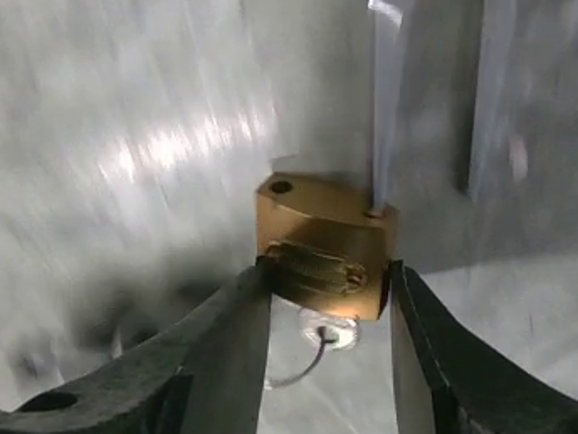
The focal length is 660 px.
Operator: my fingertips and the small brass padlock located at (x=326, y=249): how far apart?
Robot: Around 1.1 cm to the small brass padlock located at (x=326, y=249).
